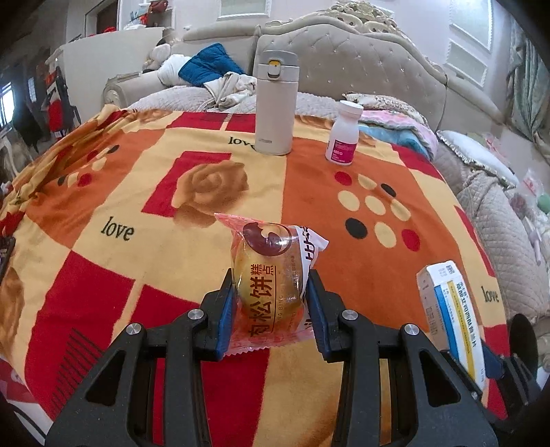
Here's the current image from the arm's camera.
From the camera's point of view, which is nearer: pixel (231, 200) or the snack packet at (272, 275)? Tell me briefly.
The snack packet at (272, 275), it seems.
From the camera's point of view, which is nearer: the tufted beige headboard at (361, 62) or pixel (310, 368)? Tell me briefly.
Pixel (310, 368), it seems.
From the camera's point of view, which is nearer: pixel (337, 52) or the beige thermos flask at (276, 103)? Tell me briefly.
The beige thermos flask at (276, 103), it seems.
